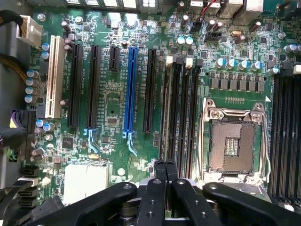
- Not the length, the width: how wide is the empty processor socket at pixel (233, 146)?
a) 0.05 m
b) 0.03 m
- a)
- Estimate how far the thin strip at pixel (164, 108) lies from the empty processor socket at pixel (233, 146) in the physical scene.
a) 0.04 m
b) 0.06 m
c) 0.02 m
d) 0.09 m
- d)
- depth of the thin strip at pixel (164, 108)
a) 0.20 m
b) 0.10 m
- a)
